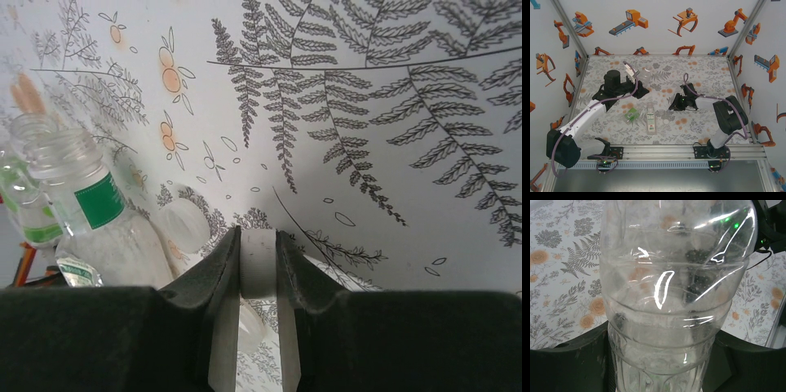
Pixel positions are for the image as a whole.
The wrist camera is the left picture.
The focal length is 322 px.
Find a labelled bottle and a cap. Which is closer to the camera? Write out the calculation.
Labelled bottle: pixel (82, 188), depth ≈ 18.8 cm
Cap: pixel (259, 270), depth ≈ 13.3 cm
Compare the depths: 13.3 < 18.8
Answer: cap
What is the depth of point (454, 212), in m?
0.09
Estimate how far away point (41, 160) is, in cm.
18.1
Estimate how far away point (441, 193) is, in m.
0.09
